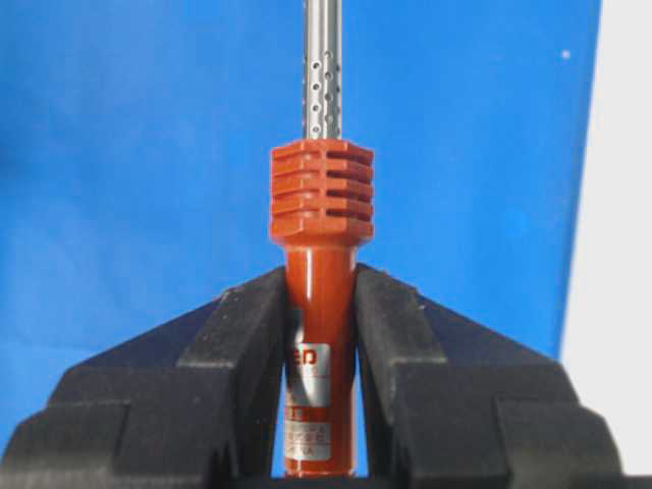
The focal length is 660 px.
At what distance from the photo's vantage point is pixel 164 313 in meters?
0.326

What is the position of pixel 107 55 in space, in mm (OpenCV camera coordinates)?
(-102, -94, 314)

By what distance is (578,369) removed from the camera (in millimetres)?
312

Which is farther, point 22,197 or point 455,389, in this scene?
point 22,197

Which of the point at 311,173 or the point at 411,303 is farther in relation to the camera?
the point at 311,173

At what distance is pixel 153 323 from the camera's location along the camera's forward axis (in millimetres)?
326

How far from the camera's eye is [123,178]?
320 mm

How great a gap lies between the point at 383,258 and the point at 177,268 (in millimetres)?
100

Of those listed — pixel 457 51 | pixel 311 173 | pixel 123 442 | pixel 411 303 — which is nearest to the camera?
pixel 123 442

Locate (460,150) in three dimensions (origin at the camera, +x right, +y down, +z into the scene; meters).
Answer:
(0.064, -0.048, 0.305)

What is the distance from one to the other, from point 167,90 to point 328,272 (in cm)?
20.1

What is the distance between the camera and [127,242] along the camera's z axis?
12.74 inches

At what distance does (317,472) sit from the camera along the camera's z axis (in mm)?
145

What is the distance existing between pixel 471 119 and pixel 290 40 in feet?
0.298

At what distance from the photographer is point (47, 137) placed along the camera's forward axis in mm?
320

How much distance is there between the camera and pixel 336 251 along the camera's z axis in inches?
5.79

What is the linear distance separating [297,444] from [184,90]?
0.214 meters

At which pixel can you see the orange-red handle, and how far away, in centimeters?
(319, 336), 14.6 centimeters
